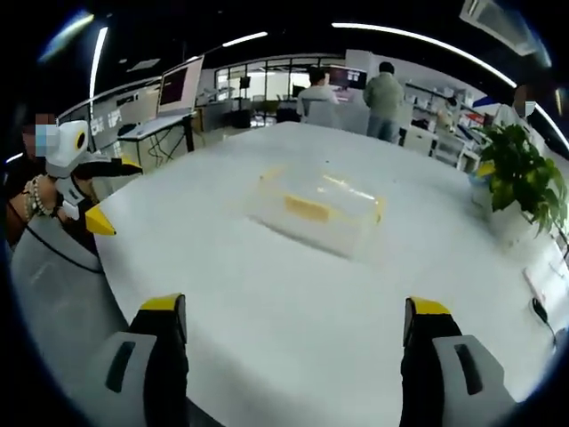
Is the monitor at (182, 89) nearer to the camera than point (247, 112), or the other way round? -> the monitor at (182, 89)
How far back from the lens is point (395, 132)? -> 211.0 centimetres
Which is the more distant of point (304, 169) and the yellow latch at (307, 209)? -> point (304, 169)
What is the distance between the camera and point (339, 121)? -> 132.8 centimetres
At what distance from the camera does point (172, 285) appear? -> 20.2 centimetres
How far away does point (255, 140) sit from the point where this was shot? -> 73.1 centimetres
